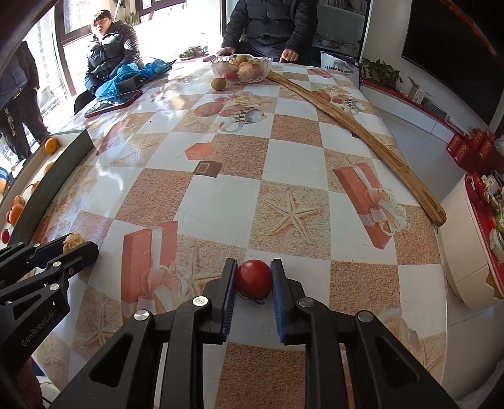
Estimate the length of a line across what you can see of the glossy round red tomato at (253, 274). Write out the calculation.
Actual size: about 2.4 cm
Opposite edges: (253, 259), (253, 299)
Apparent size = 299 - 259 = 40 px
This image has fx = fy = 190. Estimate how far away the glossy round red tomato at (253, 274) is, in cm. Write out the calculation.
Distance = focal length * actual size / apparent size = 190 * 2.4 / 40 = 11.4 cm
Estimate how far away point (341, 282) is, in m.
0.122
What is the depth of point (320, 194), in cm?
16.4
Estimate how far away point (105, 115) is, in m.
0.280
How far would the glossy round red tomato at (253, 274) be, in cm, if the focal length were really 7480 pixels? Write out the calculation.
Distance = focal length * actual size / apparent size = 7480 * 2.4 / 40 = 448.8 cm
